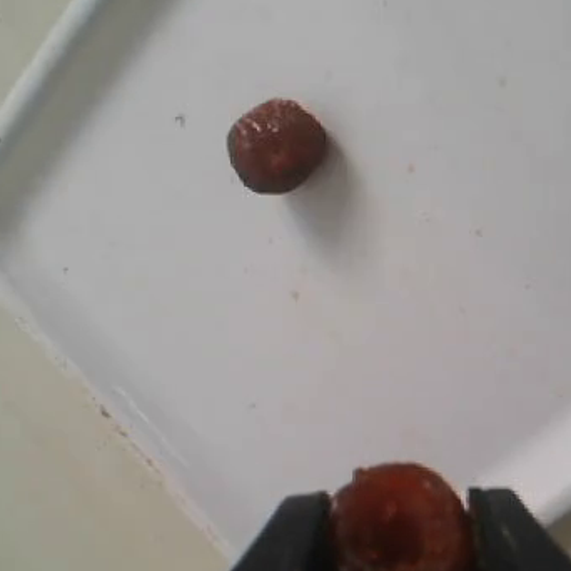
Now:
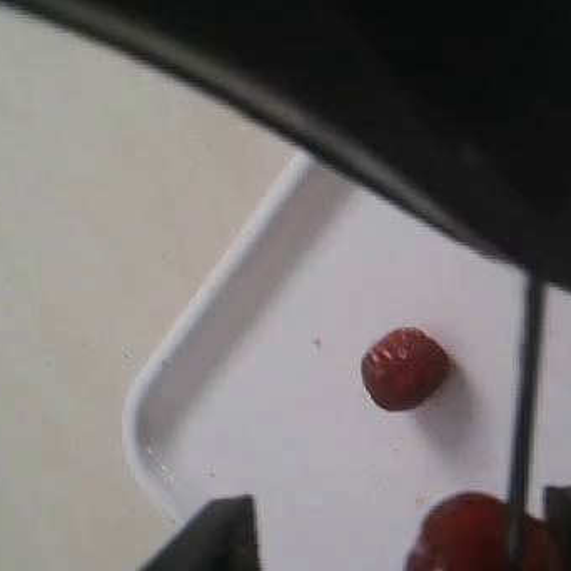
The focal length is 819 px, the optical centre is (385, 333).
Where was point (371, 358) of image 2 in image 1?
[239, 131]
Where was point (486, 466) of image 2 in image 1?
[366, 256]
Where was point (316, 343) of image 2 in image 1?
[178, 116]
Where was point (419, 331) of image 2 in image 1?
[295, 104]
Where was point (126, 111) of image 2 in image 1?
out of view
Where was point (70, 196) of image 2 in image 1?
out of view
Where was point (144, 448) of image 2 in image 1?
out of view
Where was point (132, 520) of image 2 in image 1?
out of view
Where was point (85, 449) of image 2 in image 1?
out of view
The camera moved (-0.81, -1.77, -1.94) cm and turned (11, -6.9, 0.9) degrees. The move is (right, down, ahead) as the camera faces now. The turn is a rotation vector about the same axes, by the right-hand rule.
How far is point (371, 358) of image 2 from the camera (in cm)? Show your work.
Same point in image 1: (239, 131)
Lens distortion: small
Corrected for the turn = (239, 131) rotated by (-11, 6.9, -0.9) degrees = (340, 295)
Shift in y = 295 - 358 = -63 px
Pixels from centre = 295 - 333 = -38 px
Depth = (focal length * move down - pixels from centre * move ahead) / shift = (819 * (-1.77) - (-38) * (-1.94)) / (-63) = (-1449.63 - 73.72) / (-63) = -1523.35 / (-63) = 24.2 cm
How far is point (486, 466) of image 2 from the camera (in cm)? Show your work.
Same point in image 1: (366, 256)
Lens distortion: small
Corrected for the turn = (366, 256) rotated by (-11, 6.9, -0.9) degrees = (465, 413)
Shift in y = 413 - 466 = -53 px
Pixels from centre = 413 - 333 = 80 px
Depth = (focal length * move down - pixels from centre * move ahead) / shift = (819 * (-1.77) - 80 * (-1.94)) / (-53) = (-1449.63 - (-155.2)) / (-53) = -1294.43 / (-53) = 24.4 cm
